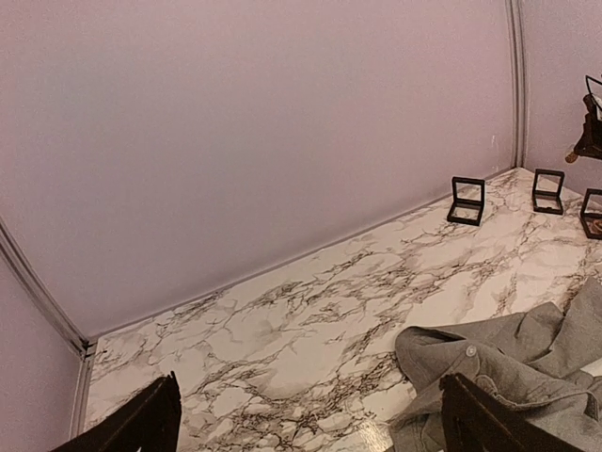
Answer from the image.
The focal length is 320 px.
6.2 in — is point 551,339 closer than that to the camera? no
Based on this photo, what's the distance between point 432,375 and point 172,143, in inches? 19.6 in
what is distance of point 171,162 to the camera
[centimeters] 48.6 cm
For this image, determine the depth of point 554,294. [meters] 0.380 m
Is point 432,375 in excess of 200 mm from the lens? yes
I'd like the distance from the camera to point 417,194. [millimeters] 687 mm
